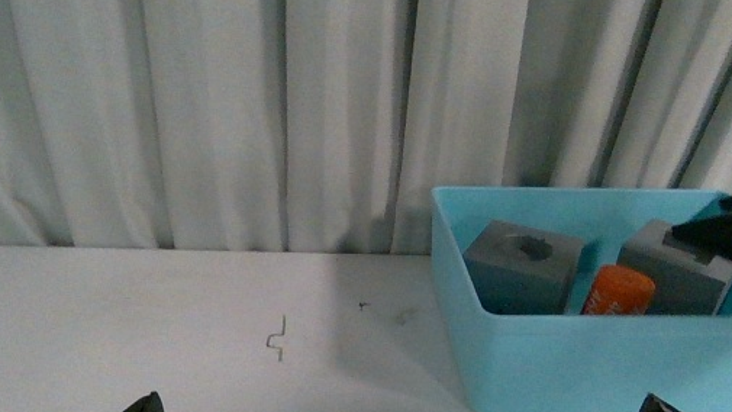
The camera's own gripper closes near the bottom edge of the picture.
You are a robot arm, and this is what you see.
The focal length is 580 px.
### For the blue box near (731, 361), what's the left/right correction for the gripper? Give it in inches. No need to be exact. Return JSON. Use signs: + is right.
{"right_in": 11}

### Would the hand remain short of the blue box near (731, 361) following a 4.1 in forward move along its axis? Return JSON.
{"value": true}

